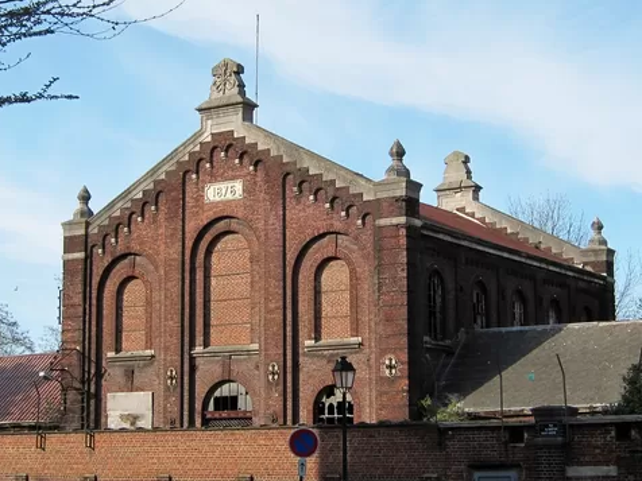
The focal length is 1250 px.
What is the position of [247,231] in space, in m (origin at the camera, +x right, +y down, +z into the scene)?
(-2.38, -0.31, 40.39)

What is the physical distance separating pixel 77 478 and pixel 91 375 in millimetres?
9465

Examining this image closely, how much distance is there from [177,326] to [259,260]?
3.63m

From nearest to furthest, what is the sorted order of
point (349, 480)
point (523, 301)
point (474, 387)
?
point (349, 480) → point (474, 387) → point (523, 301)

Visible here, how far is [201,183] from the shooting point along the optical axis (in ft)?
136

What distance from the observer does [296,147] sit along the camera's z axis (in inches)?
1556

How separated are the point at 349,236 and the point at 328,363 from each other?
3932 mm

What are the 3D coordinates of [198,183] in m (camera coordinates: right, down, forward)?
(-4.04, -1.87, 41.34)

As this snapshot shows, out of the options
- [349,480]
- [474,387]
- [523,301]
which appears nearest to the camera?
[349,480]

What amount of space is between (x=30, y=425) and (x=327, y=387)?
12313 mm

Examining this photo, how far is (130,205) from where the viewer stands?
42574mm

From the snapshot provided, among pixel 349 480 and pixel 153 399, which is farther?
pixel 153 399

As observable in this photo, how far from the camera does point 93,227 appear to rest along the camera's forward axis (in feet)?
142

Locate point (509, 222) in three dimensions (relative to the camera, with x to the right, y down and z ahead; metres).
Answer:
(7.69, -0.72, 51.15)

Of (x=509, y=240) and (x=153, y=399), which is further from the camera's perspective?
(x=509, y=240)

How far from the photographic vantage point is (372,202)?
37948mm

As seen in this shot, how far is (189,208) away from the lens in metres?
41.4

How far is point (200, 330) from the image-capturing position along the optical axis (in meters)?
40.6

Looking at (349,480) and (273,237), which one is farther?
(273,237)

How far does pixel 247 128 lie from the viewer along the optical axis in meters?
40.5

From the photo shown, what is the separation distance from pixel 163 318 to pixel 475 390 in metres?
10.7

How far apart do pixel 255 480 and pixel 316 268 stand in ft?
34.3

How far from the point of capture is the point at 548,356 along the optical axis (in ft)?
127
